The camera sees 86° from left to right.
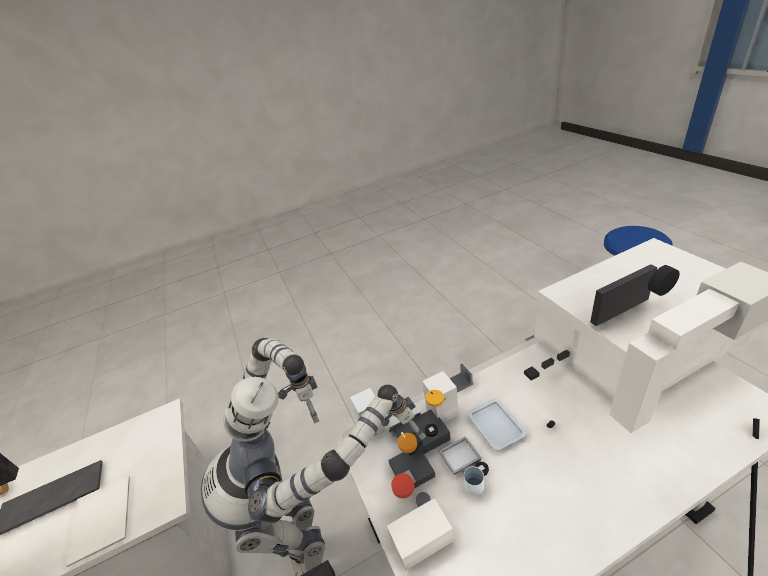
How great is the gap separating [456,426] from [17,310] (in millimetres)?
5355

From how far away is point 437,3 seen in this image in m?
5.213

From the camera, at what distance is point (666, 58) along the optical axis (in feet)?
16.427

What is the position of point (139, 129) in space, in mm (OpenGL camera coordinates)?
(-2703, 1752, -4532)

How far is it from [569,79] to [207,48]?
17.062 ft

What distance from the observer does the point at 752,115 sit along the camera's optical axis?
4.444 metres

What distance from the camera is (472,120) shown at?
6254 mm

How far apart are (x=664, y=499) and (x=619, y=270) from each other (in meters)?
0.947

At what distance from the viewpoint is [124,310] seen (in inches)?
169.26

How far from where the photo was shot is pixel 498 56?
592.2 cm

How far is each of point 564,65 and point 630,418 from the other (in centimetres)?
672.8

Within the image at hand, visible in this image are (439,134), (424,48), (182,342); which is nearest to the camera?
(182,342)

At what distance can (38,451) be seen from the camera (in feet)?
9.710

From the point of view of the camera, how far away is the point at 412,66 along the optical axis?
17.939 feet

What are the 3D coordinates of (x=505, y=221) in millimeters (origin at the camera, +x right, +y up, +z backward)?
(1357, 742, -4577)

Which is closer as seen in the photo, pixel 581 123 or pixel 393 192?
pixel 393 192

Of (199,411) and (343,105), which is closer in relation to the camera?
(199,411)

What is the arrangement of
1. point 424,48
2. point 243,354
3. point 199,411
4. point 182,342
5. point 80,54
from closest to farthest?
point 199,411 < point 243,354 < point 182,342 < point 80,54 < point 424,48

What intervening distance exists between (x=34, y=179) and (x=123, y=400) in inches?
112.37

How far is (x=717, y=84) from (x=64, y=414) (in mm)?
7109

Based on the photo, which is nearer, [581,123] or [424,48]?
[424,48]

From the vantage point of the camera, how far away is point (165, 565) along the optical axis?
1.822 meters

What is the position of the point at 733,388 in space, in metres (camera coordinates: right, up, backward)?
(1.380, -0.397, -1.619)
